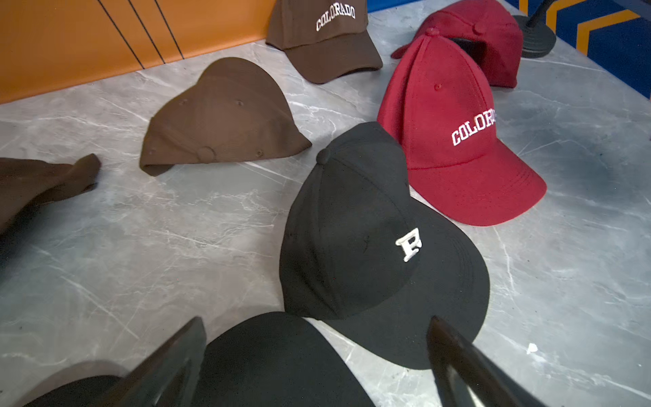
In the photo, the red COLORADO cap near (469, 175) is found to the right of the gripper.
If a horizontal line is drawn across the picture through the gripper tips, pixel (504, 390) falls below it.
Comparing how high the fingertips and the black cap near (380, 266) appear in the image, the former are lower.
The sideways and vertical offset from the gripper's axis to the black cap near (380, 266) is 0.06 m right and 0.05 m down.
